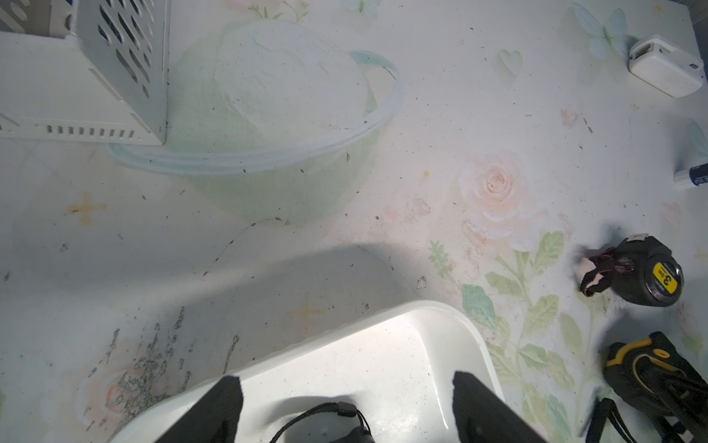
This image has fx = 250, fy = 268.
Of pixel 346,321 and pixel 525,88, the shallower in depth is pixel 346,321.
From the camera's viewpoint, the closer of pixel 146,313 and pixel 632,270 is pixel 146,313.
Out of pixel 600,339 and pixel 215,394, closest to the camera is pixel 215,394.
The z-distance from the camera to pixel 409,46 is 28 centimetres.
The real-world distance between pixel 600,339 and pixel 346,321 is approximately 30 centimetres.
